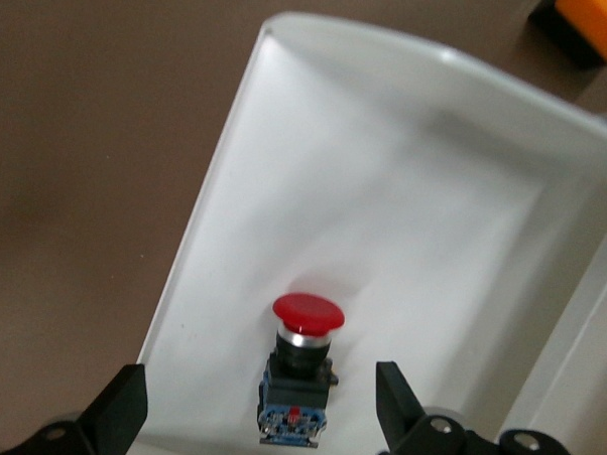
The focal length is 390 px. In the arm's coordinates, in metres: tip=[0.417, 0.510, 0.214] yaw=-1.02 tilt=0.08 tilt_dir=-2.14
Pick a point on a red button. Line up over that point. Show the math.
Red button: at (310, 315)
Going straight down, the gripper lands at: (263, 297)
Error right in the image ≈ 0.028 m
Error up in the image ≈ -0.008 m
Image right, in the arm's axes = (cos(yaw), sin(yaw)) = (cos(-1.02), sin(-1.02)) = (0.523, -0.852)
Image up, in the arm's axes = (-sin(yaw), cos(yaw)) = (0.852, 0.523)
Move = error right · image right + error up · image up = 0.028 · (0.523, -0.852) + (-0.008) · (0.852, 0.523) = (0.008, -0.028) m
Goal = tip + move = (0.417, 0.510) + (0.008, -0.028) = (0.425, 0.482) m
Distance to move = √(0.008² + (-0.028)²) = 0.029 m
Lined up already (within 0.02 m)? 0.029 ≥ 0.02, so no
